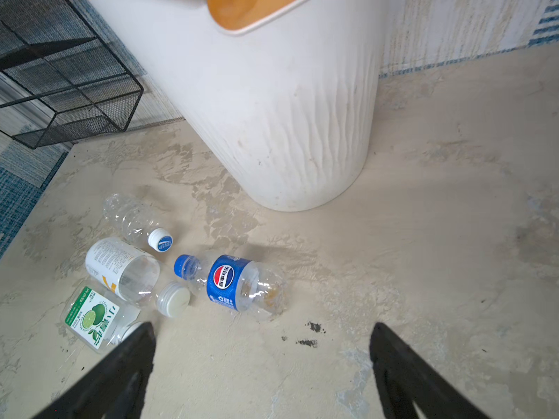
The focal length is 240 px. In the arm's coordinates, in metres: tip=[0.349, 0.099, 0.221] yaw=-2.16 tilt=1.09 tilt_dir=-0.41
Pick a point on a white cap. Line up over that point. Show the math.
White cap: at (174, 295)
Going straight down, the gripper lands at: (326, 366)
Gap right in the image: about -0.172 m
Gap up in the image: about 0.070 m
Image right, in the arm's axes = (cos(yaw), sin(yaw)) = (cos(-2.16), sin(-2.16)) = (-0.556, -0.831)
Image up, in the arm's axes = (-sin(yaw), cos(yaw)) = (0.831, -0.556)
Move = gap right * image right + gap up * image up = -0.172 * (-0.556, -0.831) + 0.070 * (0.831, -0.556) = (0.154, 0.104) m
Goal = tip + move = (0.349, 0.099) + (0.154, 0.104) = (0.503, 0.203) m
Length of the move = sqrt(0.154^2 + 0.104^2) = 0.186 m
Lined up before the move (within 0.02 m)? 0.186 >= 0.02, so no
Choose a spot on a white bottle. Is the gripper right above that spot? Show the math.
White bottle: at (130, 272)
Going straight down, the gripper lands at: (326, 366)
Gap right in the image: about -0.247 m
Gap up in the image: about 0.103 m
Image right, in the arm's axes = (cos(yaw), sin(yaw)) = (cos(-2.16), sin(-2.16)) = (-0.556, -0.831)
Image up, in the arm's axes = (-sin(yaw), cos(yaw)) = (0.831, -0.556)
Move = gap right * image right + gap up * image up = -0.247 * (-0.556, -0.831) + 0.103 * (0.831, -0.556) = (0.223, 0.148) m
Goal = tip + move = (0.349, 0.099) + (0.223, 0.148) = (0.572, 0.247) m
Length of the move = sqrt(0.223^2 + 0.148^2) = 0.268 m
Lined up (within 0.02 m)? 0.268 >= 0.02, so no
